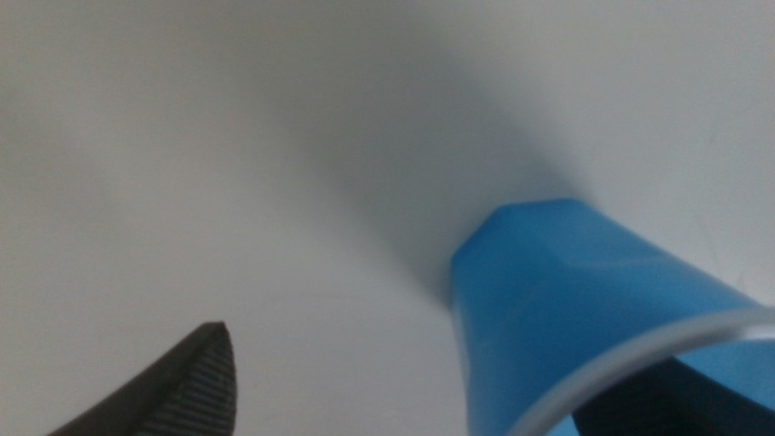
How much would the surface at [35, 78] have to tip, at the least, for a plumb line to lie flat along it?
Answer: Approx. 90 deg.
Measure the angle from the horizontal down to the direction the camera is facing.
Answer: Approx. 70 deg.
